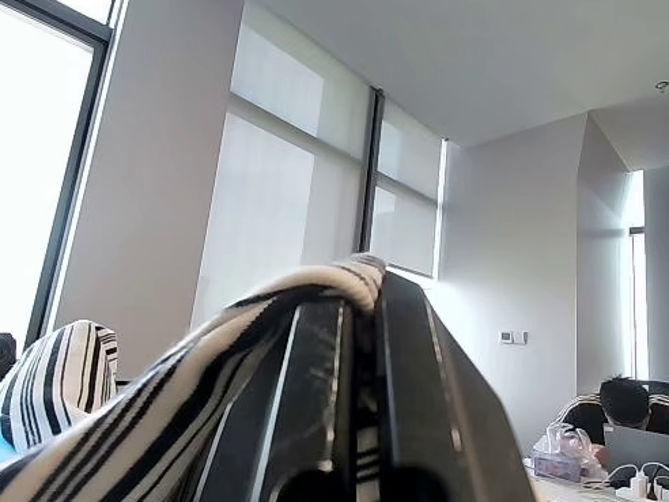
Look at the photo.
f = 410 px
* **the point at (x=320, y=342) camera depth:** 6.8 cm.
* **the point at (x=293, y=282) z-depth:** 8.3 cm.
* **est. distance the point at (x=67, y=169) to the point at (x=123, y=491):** 186.1 cm.
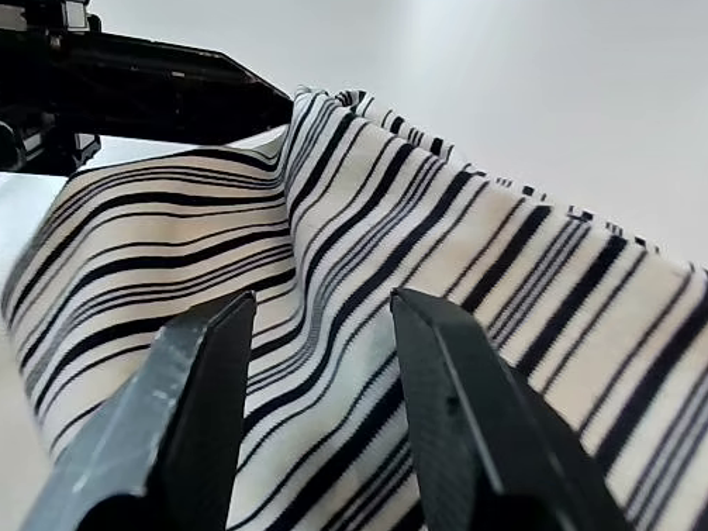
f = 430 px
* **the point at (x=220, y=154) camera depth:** 18.7 cm.
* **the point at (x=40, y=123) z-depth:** 16.1 cm.
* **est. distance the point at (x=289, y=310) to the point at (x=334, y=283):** 1.8 cm.
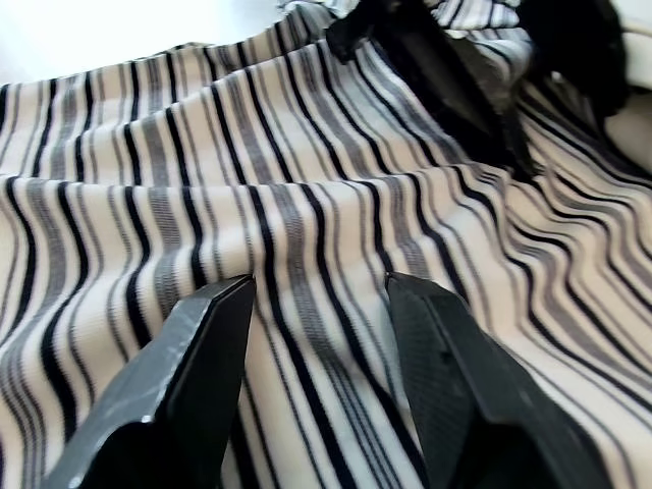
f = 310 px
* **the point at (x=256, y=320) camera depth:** 9.8 cm.
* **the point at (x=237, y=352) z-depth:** 7.7 cm.
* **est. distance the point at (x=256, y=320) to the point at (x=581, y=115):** 18.1 cm.
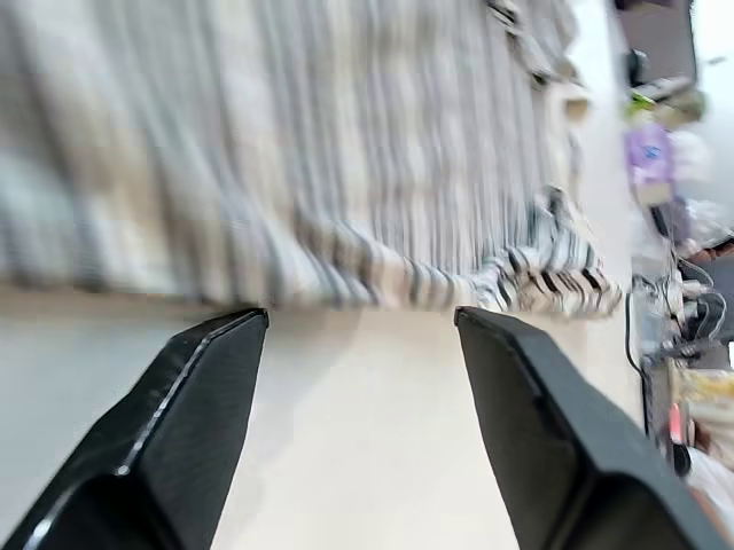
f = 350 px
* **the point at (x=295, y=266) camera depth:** 9.4 cm.
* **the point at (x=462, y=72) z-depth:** 18.9 cm.
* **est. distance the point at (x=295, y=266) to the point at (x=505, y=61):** 24.7 cm.
